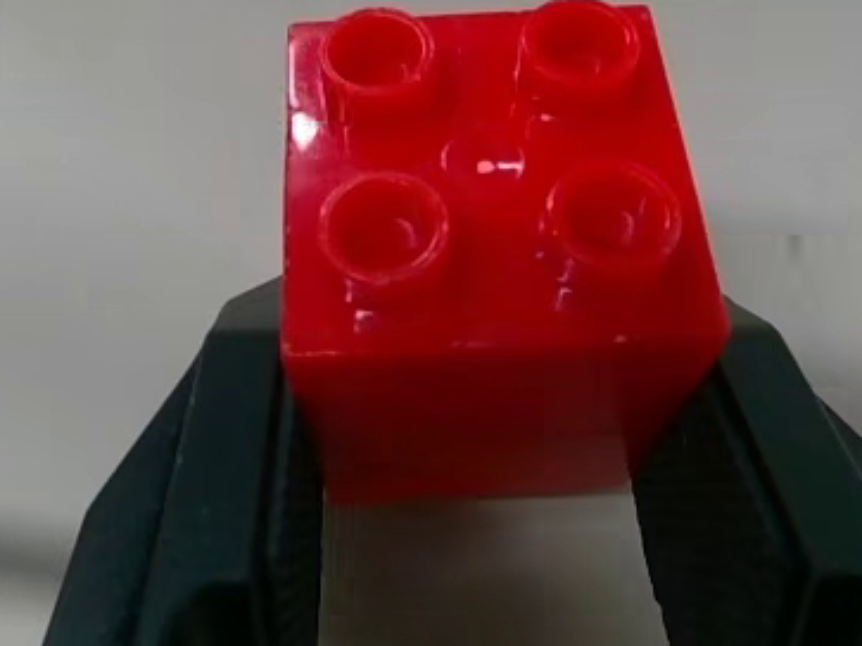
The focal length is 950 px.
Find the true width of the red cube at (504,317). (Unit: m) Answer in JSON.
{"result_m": 0.032}
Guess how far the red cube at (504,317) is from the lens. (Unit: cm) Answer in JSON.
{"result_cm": 6.8}
